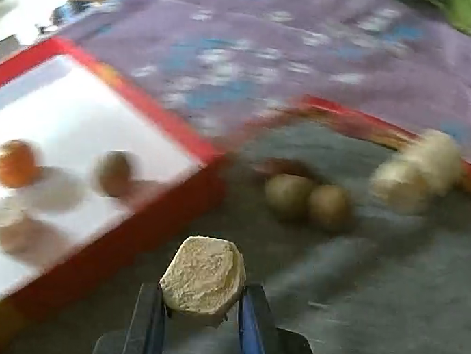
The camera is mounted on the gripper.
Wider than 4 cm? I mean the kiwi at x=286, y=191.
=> No.
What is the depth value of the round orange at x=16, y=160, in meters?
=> Approximately 0.243 m.
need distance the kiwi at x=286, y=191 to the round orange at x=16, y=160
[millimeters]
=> Roughly 160 mm.
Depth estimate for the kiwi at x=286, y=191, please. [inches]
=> I'd estimate 7.9 in.
